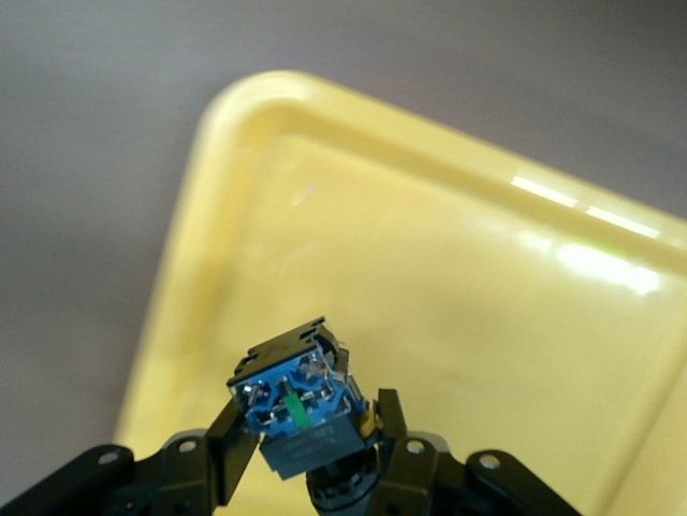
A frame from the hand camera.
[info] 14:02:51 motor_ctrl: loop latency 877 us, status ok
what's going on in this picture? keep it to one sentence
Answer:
a black gripper is holding a small blue and black component with a bit of green on it, above a yellow tray on a grey surface.
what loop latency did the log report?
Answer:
the log reported a loop latency of 877 us.
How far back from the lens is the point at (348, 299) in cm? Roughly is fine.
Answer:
24 cm
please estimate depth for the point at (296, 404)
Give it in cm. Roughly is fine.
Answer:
13 cm
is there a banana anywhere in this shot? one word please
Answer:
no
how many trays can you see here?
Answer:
there's one tray.
